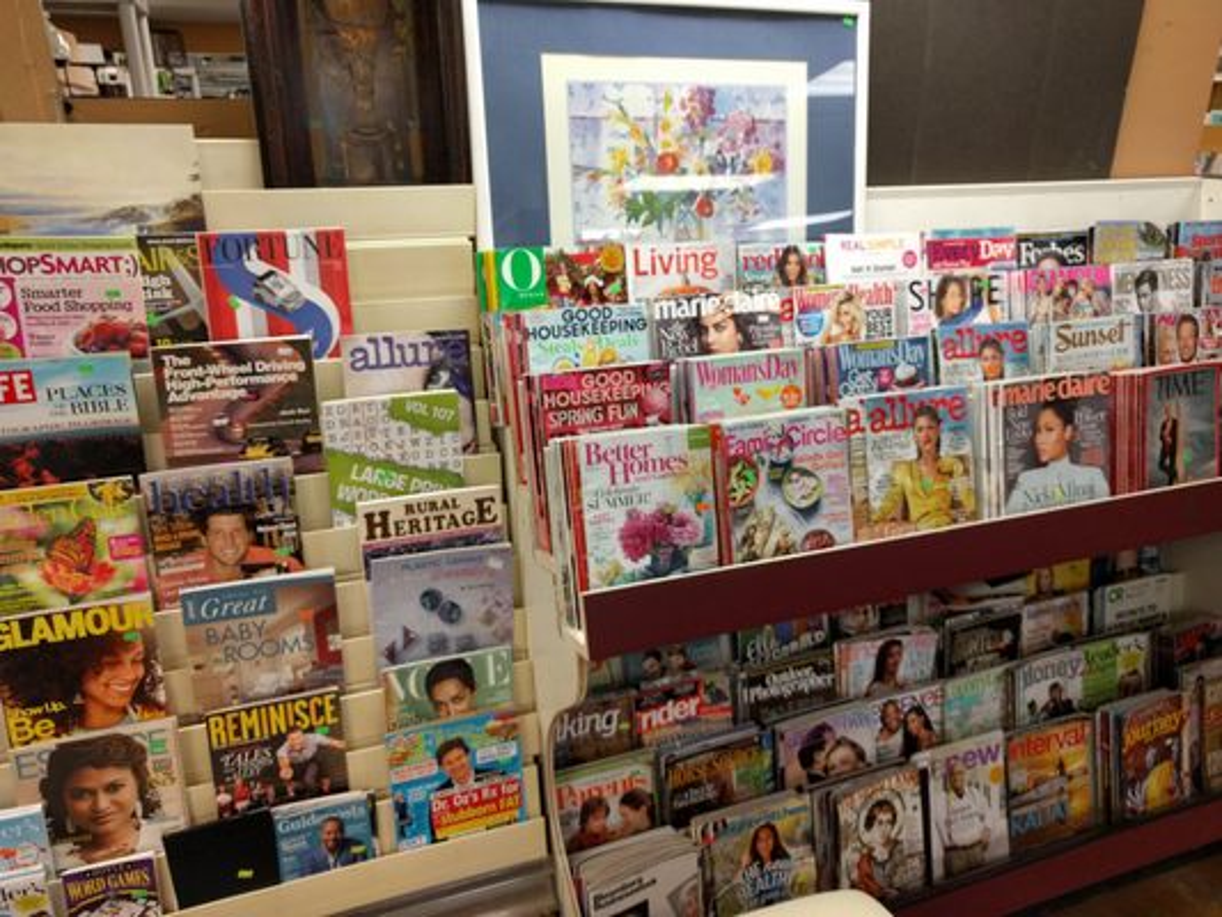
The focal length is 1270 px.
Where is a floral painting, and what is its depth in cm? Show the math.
Position in the image: (675, 150)
Opposite edges: (549, 147), (803, 150)
Apparent span = sqrt((803 - 549)**2 + (150 - 147)**2) = 254 px
Real span ~ 45.0 cm
Distance = focal length * real span / apparent span = 1270 * 45.0 / 254 = 225.0 cm
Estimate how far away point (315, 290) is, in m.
1.960
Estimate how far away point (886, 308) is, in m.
2.105
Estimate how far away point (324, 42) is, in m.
1.996
